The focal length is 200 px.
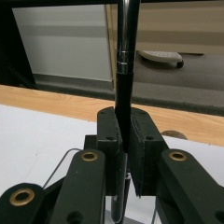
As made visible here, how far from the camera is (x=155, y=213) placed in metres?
0.228

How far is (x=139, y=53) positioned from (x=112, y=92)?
694 millimetres

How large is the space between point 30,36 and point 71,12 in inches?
15.97

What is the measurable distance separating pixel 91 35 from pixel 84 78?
350mm

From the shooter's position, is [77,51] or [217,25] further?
[77,51]

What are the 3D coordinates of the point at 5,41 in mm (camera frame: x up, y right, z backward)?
(492, -740, -1376)

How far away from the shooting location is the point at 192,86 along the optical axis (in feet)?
4.997

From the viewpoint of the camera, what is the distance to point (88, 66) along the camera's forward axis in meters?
1.518

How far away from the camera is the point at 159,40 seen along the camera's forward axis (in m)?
1.289

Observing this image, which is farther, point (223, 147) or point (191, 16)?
point (191, 16)

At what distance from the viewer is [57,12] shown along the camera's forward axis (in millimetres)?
1325

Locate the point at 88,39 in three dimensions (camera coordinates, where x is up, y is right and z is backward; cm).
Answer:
(49.8, -16.5, -138.7)

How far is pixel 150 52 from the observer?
1.808 m

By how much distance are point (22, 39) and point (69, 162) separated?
4.939ft

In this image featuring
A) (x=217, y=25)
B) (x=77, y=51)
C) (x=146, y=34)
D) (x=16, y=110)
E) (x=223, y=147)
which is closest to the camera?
(x=223, y=147)

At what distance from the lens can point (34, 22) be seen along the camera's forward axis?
1.413 m

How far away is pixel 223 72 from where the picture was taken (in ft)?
5.395

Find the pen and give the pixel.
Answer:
[125, 56]
